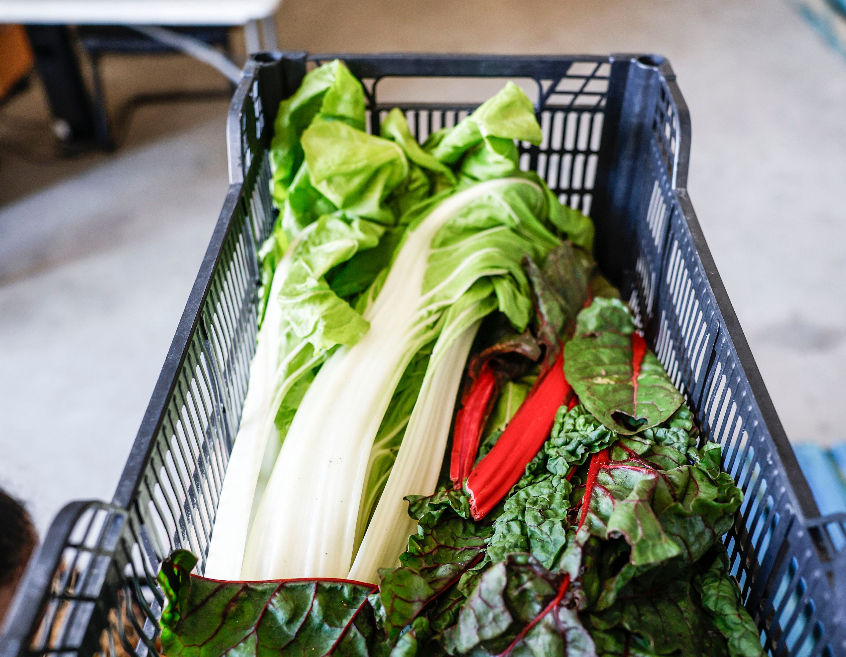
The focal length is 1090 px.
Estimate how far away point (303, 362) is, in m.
0.719
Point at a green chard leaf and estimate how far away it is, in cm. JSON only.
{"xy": [431, 561], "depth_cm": 61.5}
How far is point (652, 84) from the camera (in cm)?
77.6
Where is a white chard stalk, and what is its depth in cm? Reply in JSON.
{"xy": [352, 425], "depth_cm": 67.9}
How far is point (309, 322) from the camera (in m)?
0.701
